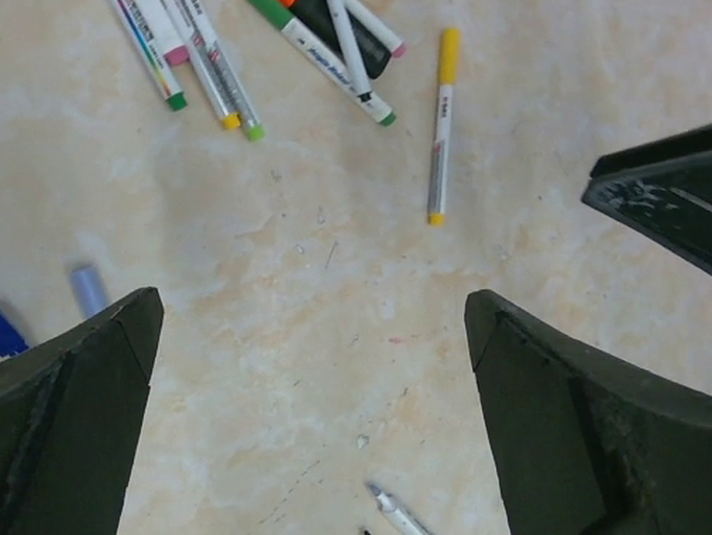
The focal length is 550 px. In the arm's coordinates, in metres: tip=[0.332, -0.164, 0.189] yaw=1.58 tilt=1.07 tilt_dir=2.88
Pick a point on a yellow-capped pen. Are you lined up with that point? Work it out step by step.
Yellow-capped pen: pixel (450, 45)
Going straight down, the gripper lands at: (183, 307)
Gap right in the image ≈ 0.180 m
Gap up in the image ≈ 0.184 m
Image right, in the arm's axes = (cos(yaw), sin(yaw)) = (cos(1.58), sin(1.58)) = (-0.009, 1.000)
Image up, in the arm's axes = (-sin(yaw), cos(yaw)) = (-1.000, -0.009)
Move = gap right × image right + gap up × image up = 0.180 × (-0.009, 1.000) + 0.184 × (-1.000, -0.009) = (-0.186, 0.178) m
Target = tip + move = (0.332, -0.164) + (-0.186, 0.178) = (0.146, 0.014) m
Distance to move = √((-0.186)² + 0.178²) = 0.257 m
Lined up (within 0.02 m)? 0.257 ≥ 0.02, so no
